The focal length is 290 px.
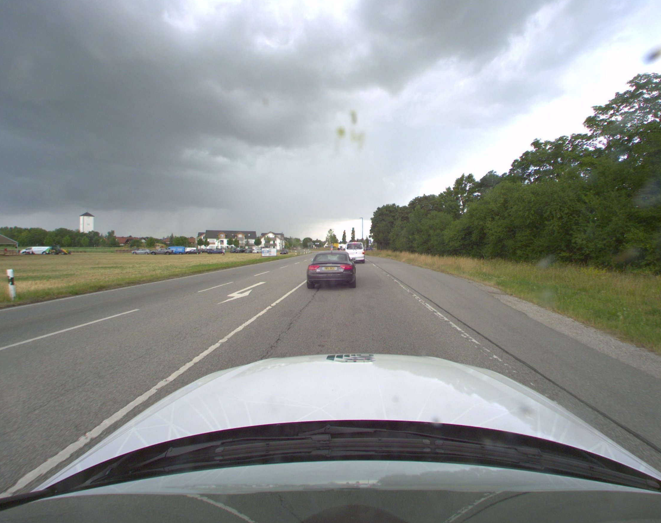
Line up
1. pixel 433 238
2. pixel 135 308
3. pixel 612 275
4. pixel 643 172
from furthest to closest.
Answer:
pixel 433 238 > pixel 643 172 > pixel 612 275 > pixel 135 308

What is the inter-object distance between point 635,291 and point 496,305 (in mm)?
4861

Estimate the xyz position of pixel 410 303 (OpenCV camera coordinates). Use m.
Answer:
(2.11, 1.09, 7.60)

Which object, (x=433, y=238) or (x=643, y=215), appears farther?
(x=433, y=238)

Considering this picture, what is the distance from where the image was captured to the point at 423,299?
8.05 meters

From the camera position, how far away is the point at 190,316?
684 cm

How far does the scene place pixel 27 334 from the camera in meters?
5.83

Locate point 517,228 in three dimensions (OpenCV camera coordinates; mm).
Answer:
(14037, -2468, 20816)

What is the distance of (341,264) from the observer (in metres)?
9.93

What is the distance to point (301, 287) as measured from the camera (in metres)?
11.1

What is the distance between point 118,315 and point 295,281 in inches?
274

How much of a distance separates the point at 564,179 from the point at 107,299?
24765mm

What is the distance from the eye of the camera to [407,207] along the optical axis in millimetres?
63177

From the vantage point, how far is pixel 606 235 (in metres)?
12.6

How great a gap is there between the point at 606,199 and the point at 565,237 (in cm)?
276

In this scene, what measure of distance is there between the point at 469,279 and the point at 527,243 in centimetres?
936

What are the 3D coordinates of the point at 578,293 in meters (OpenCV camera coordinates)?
(8.19, 1.06, 9.15)

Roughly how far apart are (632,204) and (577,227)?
96.1 inches

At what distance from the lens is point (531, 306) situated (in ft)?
25.1

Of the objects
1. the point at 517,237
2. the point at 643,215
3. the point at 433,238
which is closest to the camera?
the point at 643,215

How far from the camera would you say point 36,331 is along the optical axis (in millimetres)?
5979

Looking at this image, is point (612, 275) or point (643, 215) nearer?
point (612, 275)

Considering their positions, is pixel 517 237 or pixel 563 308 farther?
pixel 517 237
